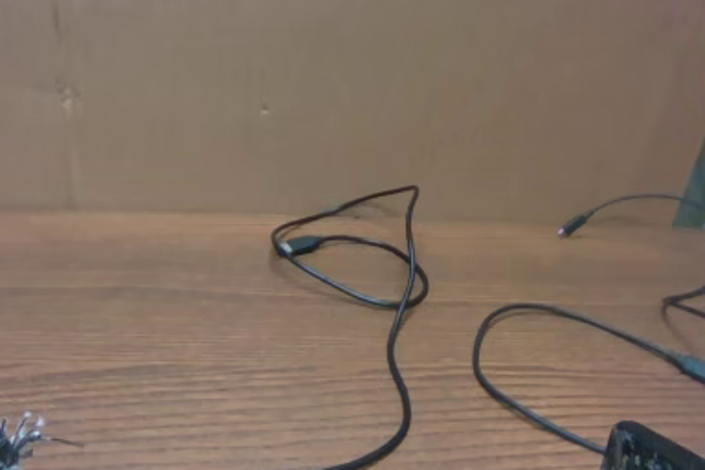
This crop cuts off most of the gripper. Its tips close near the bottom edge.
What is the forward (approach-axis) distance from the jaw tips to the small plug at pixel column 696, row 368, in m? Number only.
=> 0.275
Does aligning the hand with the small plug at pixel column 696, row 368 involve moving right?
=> Yep
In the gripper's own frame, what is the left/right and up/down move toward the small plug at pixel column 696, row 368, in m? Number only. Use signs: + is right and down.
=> (0.273, 0.195)
